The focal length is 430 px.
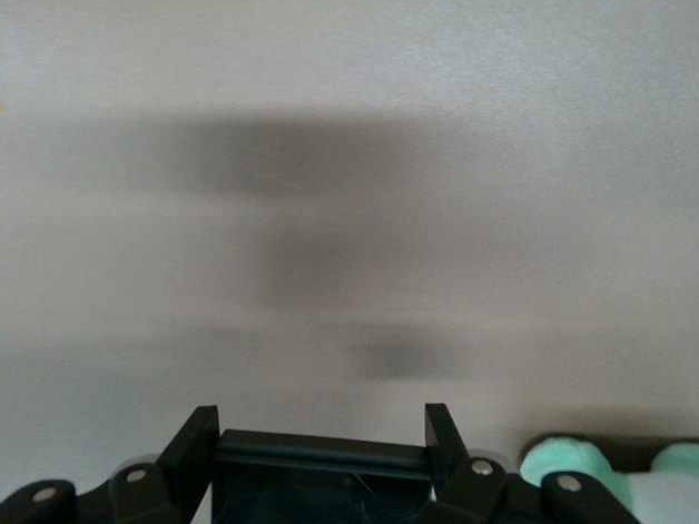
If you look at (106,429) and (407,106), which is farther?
(106,429)

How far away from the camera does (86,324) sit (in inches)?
8.22

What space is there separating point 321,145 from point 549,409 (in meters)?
0.16

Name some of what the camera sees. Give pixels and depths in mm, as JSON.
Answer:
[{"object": "phone", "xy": [320, 476], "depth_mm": 139}]

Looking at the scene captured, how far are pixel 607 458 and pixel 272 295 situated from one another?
0.597ft

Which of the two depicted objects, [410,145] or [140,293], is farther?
[140,293]

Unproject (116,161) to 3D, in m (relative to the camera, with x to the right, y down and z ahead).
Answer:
(-0.099, -0.043, 0.182)

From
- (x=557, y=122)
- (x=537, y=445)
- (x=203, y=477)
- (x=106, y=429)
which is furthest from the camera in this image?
(x=106, y=429)

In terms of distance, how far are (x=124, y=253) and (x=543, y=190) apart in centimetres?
18.4

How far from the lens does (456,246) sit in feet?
0.60

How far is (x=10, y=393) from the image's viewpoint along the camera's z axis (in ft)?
0.74

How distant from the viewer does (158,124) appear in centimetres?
17.5

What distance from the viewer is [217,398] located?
0.713ft

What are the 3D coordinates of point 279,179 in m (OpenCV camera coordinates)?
(-0.029, -0.034, 0.179)

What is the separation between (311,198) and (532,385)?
0.13 m

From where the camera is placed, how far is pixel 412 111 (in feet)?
0.55

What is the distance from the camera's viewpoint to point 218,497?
141 millimetres

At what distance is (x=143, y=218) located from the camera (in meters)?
0.19
